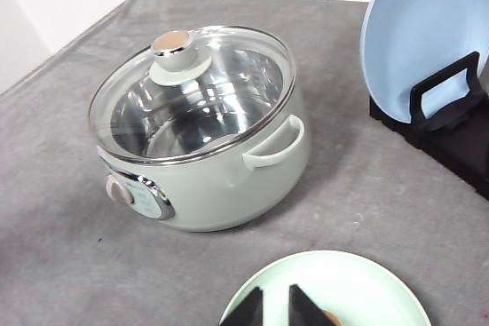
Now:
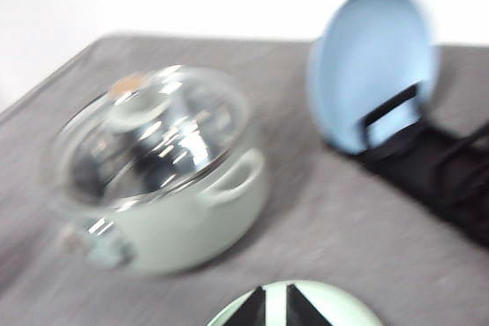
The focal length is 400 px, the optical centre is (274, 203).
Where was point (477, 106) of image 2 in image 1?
out of view
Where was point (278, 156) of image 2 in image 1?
[319, 122]
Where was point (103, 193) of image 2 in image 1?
[144, 148]
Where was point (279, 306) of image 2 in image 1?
[315, 274]
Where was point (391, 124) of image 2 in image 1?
[444, 95]
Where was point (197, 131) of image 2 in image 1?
[241, 90]
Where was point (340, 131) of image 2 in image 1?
[389, 98]
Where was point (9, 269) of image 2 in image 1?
[50, 217]
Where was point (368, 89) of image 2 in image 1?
[423, 55]
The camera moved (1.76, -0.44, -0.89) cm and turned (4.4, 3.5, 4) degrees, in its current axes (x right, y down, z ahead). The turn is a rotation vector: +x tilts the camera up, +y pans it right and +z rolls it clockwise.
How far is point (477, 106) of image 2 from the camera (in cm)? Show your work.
In image 1: out of view, so can't triangulate
Depth ~ 59.0 cm
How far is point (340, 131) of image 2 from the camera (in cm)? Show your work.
In image 1: (389, 98)
Lens distortion: small
With the camera's turn undone = (389, 98) rotated by (-4.4, -3.5, -4) degrees = (355, 125)
Shift in x = 355 - 340 = 15 px
Pixels from centre = 355 - 274 = 81 px
Depth = (focal length * move right - pixels from centre * move ahead) / shift = (400 * 1.76 - 81 * (-0.89)) / 15 = (704 - (-72.09)) / 15 = 776.09 / 15 = 51.7 cm
